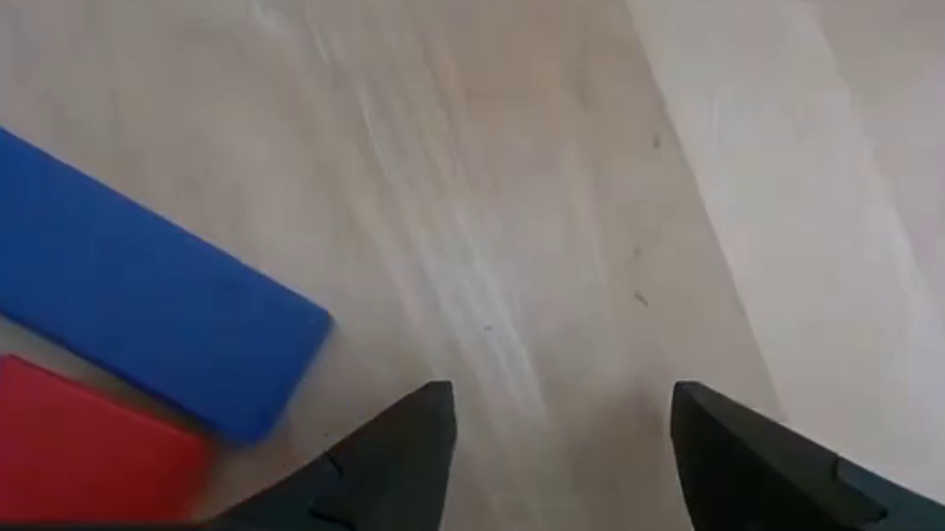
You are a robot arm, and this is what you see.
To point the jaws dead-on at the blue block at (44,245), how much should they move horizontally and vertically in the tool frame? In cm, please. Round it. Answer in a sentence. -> Move the gripper 8 centimetres to the left and 3 centimetres up.
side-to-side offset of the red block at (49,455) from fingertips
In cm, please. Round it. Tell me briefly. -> Best guess: 8 centimetres to the left.
